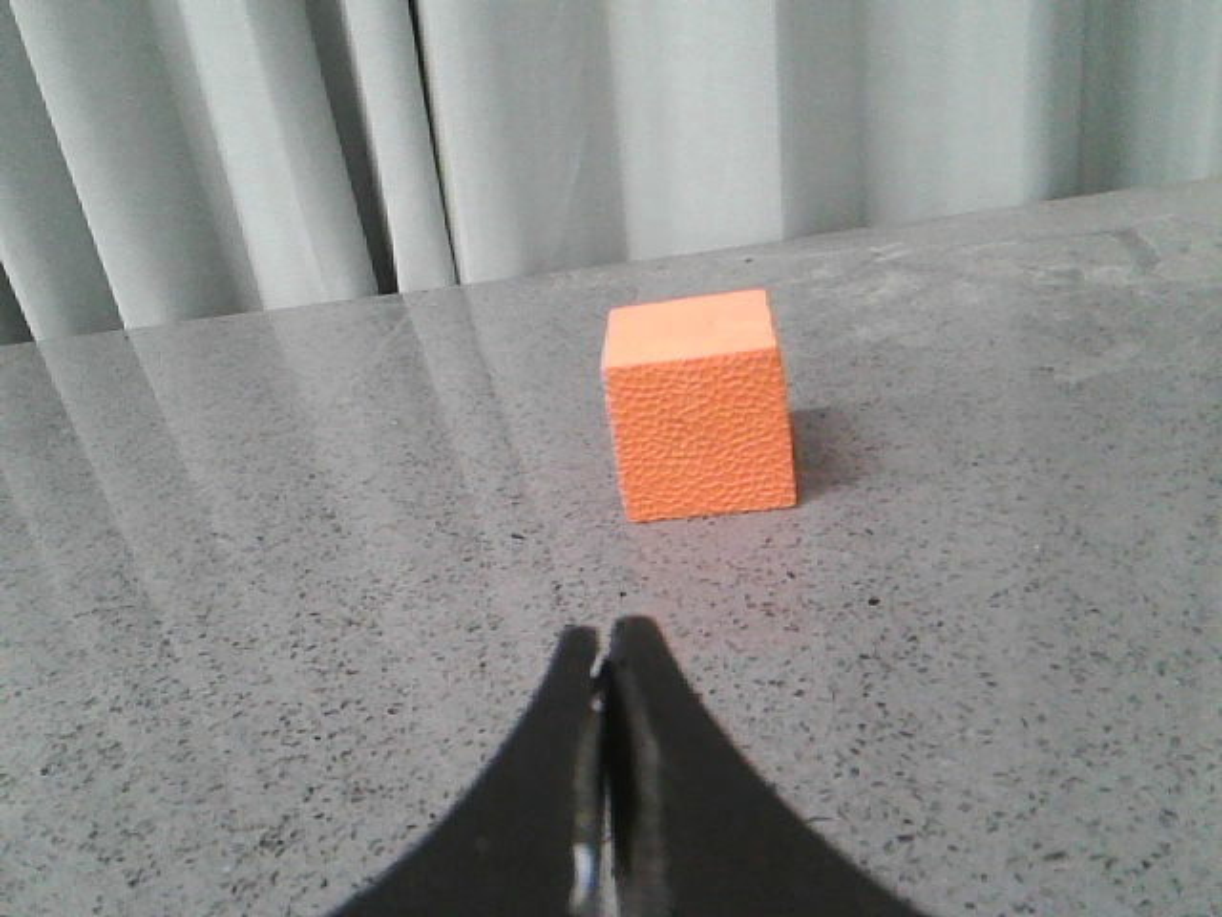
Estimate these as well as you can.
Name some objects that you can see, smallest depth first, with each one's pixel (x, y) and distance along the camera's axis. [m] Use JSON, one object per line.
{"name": "orange cube", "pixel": [695, 396], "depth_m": 0.307}
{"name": "white curtain", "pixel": [161, 161], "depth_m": 0.669}

